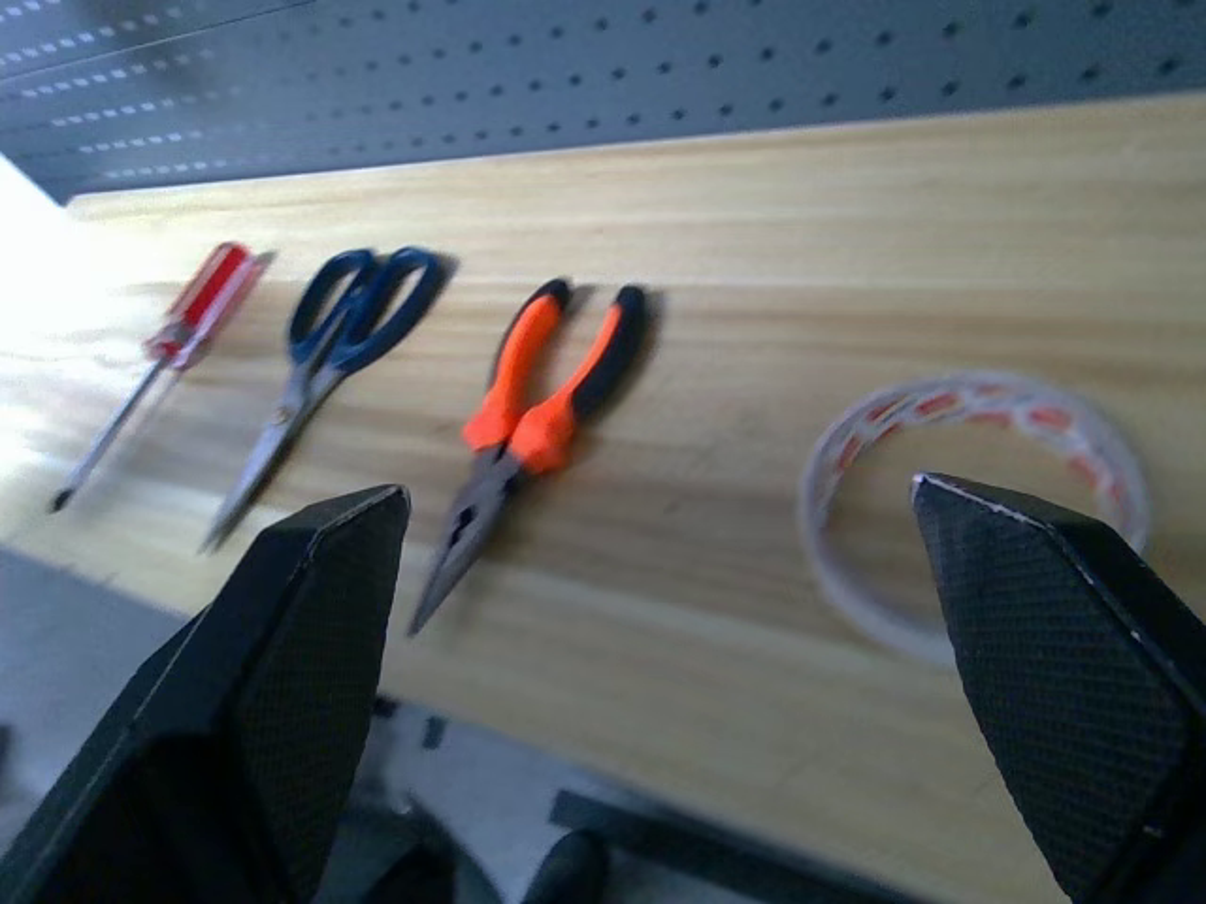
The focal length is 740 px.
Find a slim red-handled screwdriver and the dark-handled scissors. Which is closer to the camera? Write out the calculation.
Slim red-handled screwdriver: at (228, 274), depth ~ 46.2 cm
Dark-handled scissors: at (345, 343), depth ~ 38.0 cm
Comparison: 38.0 < 46.2
Closer to the camera: dark-handled scissors
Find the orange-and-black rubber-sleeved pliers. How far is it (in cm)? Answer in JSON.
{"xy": [517, 441], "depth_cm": 27.8}
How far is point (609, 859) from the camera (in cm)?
83.4
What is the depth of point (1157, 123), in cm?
27.3
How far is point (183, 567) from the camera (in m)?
0.354
